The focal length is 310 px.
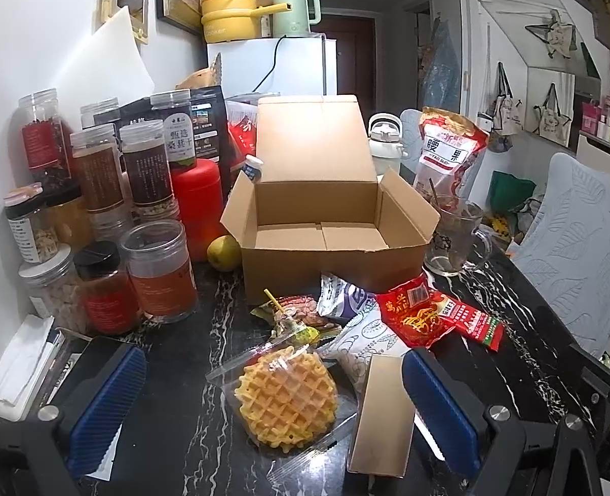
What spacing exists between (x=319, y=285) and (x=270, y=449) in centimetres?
20.6

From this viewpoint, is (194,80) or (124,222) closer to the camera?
(124,222)

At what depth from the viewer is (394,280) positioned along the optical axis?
0.392m

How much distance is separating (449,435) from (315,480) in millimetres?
193

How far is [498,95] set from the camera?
171.8 centimetres

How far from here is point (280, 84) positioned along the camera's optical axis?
43.24 inches

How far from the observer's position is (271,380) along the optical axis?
0.247 m

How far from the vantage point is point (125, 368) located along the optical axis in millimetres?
85

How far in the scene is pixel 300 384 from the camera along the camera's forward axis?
24.8 cm

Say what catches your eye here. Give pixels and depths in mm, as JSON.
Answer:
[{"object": "lemon", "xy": [224, 254], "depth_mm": 437}, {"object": "purple-silver packet", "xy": [341, 301], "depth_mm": 332}, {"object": "wrapped waffle", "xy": [285, 397], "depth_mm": 241}, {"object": "gold packet", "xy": [381, 423], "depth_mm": 208}, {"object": "red canister", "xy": [199, 205], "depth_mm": 436}, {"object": "tall red bag", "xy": [450, 156], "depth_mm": 546}]

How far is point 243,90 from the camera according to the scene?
3.589 ft

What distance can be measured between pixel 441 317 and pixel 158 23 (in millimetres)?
1015

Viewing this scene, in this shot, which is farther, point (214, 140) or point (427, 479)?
point (214, 140)

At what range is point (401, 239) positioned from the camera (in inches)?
18.51

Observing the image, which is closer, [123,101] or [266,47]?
[123,101]

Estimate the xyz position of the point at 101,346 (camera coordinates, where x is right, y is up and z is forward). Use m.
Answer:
(-0.240, -0.118, 0.299)

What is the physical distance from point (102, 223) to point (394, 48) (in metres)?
3.771

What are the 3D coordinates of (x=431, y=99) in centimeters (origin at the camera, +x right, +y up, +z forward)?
(98.9, 112.0, 203.7)
